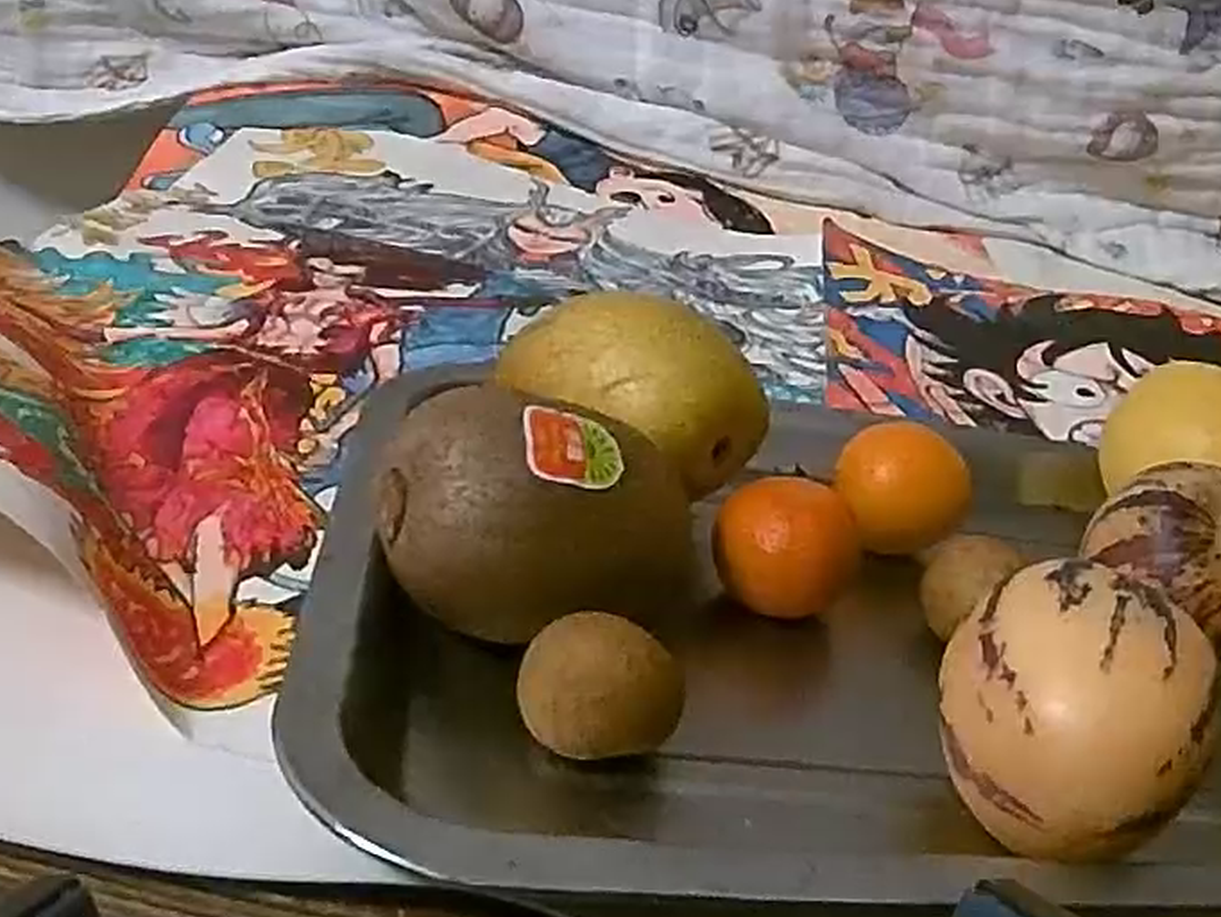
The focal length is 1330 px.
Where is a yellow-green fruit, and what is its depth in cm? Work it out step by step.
Location: (648, 364)
Edge pixels: (542, 315), (760, 443)
Span in the image = sqrt((760 - 542)**2 + (443 - 315)**2) = 253 px
True span ~ 5.9 cm
Distance = focal length * true span / span in the image = 1330 * 5.9 / 253 = 31.0 cm
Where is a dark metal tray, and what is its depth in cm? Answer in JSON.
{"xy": [797, 783], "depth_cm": 24.4}
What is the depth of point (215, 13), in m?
0.602
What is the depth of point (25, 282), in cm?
36.7
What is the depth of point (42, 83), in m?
0.623
